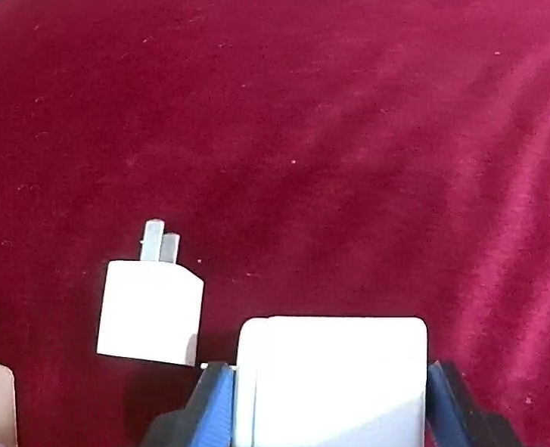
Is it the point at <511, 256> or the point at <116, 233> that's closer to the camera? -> the point at <511, 256>
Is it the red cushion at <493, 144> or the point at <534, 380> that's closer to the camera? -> the point at <534, 380>
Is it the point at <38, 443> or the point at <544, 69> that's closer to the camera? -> the point at <38, 443>
